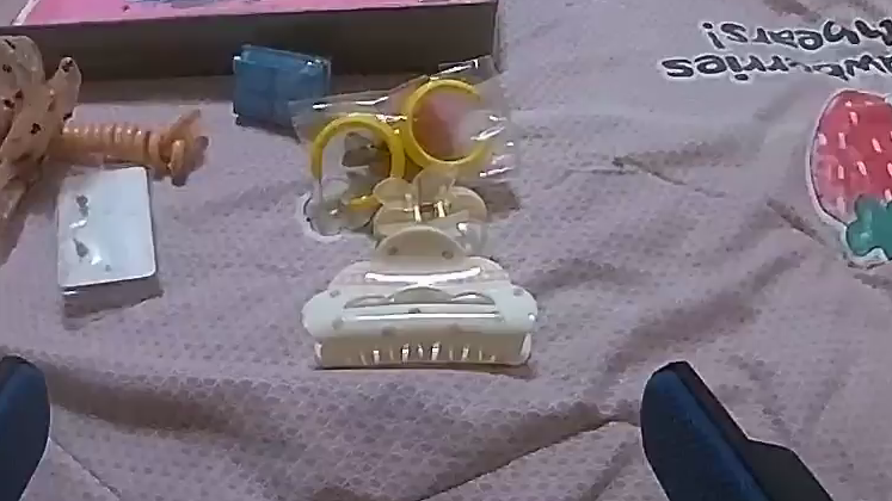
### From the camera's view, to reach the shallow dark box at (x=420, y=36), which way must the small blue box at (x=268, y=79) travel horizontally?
Right.

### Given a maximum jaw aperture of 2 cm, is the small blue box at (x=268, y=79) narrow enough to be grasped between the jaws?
No.

